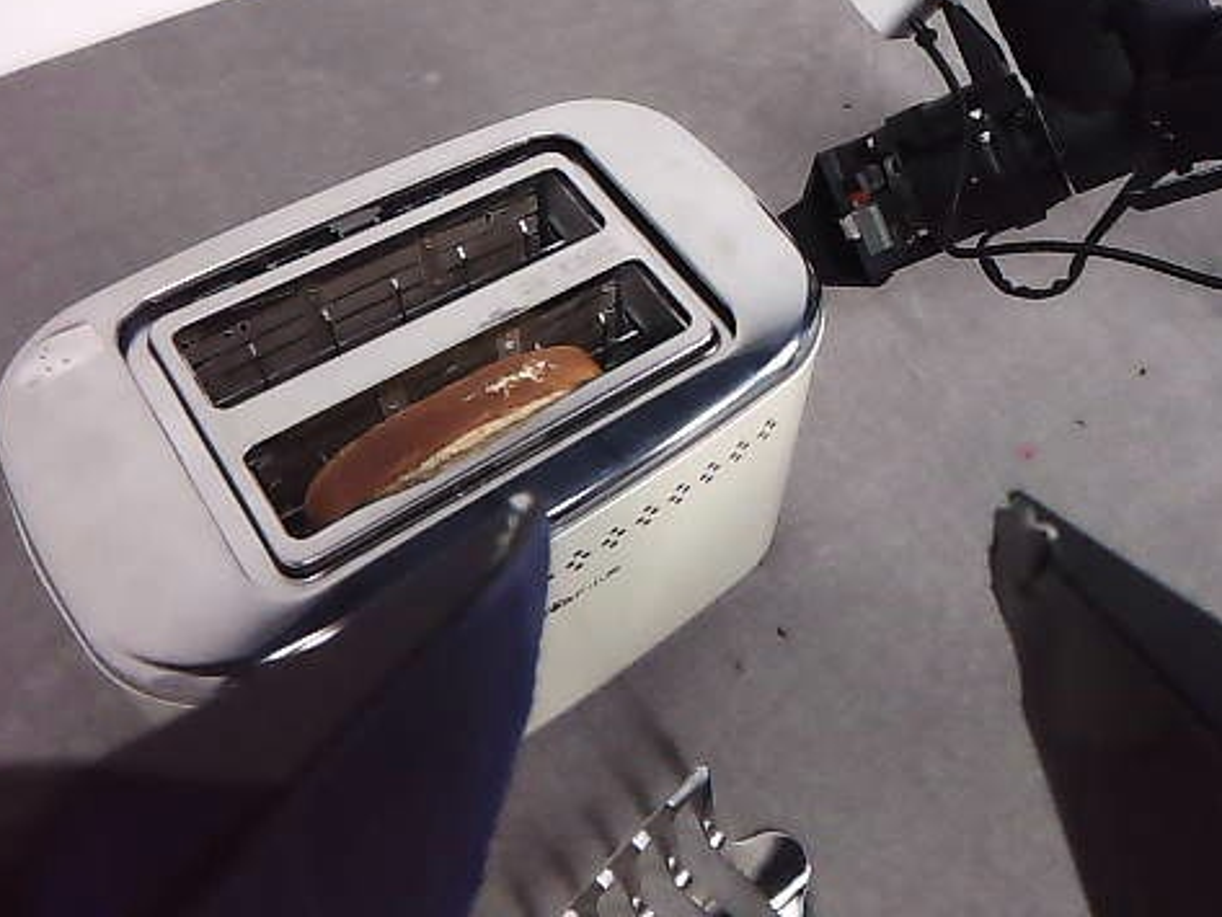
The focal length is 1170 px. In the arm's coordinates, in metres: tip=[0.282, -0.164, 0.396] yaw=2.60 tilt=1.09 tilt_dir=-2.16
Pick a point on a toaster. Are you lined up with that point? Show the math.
Toaster: pixel (680, 484)
Going straight down, the gripper lands: below the picture
Error right in the picture ≈ -0.015 m
Error up in the picture ≈ 0.153 m
Picture right, in the arm's axes = (cos(yaw), sin(yaw)) = (cos(2.60), sin(2.60)) = (-0.857, 0.516)
Picture up, in the arm's axes = (-sin(yaw), cos(yaw)) = (-0.516, -0.857)
Move = error right × picture right + error up × picture up = -0.015 × (-0.857, 0.516) + 0.153 × (-0.516, -0.857) = (-0.066, -0.139) m
Goal = tip + move = (0.282, -0.164) + (-0.066, -0.139) = (0.216, -0.303) m
Distance to move = √((-0.066)² + (-0.139)²) = 0.154 m
Lined up (within 0.02 m)? 0.154 ≥ 0.02, so no
